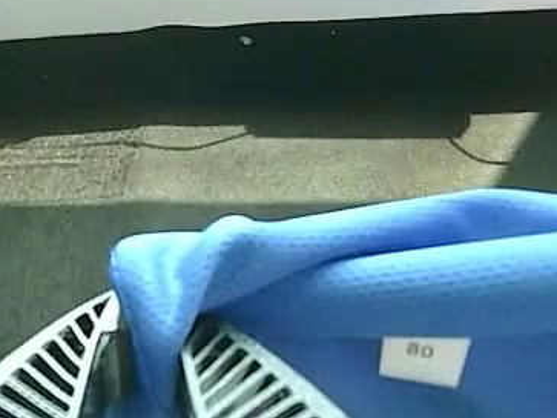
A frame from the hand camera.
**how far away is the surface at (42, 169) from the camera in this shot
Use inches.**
20.5 in

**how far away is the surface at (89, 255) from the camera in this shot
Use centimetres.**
48.1 cm

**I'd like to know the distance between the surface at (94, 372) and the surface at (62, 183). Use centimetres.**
43.2 cm

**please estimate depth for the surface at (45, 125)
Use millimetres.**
545 mm

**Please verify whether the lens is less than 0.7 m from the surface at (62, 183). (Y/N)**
Y

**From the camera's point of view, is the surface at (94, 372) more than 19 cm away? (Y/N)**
N

